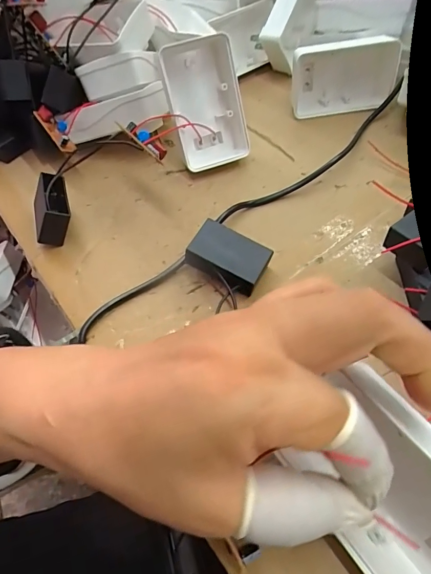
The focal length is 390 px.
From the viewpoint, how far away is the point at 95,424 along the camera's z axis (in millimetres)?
123

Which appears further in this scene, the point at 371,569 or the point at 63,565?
the point at 63,565

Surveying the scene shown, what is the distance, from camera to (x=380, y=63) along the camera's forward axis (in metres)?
0.344

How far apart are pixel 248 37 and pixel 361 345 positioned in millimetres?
414

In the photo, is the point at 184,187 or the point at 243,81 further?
the point at 243,81

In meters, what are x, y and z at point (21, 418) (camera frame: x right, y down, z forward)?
(-0.069, 0.047, 0.137)

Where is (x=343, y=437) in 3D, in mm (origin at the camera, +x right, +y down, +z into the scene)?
(37, 44, 112)

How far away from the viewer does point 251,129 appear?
0.357 metres

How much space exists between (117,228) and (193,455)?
0.708 ft

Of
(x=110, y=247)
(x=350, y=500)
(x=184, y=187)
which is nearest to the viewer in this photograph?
(x=350, y=500)

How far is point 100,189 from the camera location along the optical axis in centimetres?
32.2

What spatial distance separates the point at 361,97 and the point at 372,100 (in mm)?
10

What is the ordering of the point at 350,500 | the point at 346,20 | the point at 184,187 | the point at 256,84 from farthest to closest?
the point at 256,84, the point at 346,20, the point at 184,187, the point at 350,500

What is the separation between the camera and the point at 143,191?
0.316 meters

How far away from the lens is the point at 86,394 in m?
0.129

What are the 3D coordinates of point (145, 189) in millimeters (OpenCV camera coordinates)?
(-58, -80, 318)

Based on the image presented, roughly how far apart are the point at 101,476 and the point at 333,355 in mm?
81

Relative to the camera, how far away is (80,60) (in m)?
0.312

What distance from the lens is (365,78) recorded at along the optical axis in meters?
0.355

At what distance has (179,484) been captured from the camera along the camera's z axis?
0.112 m

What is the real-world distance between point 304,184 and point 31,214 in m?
0.213

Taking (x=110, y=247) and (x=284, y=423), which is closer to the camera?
(x=284, y=423)

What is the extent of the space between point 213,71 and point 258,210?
117 mm
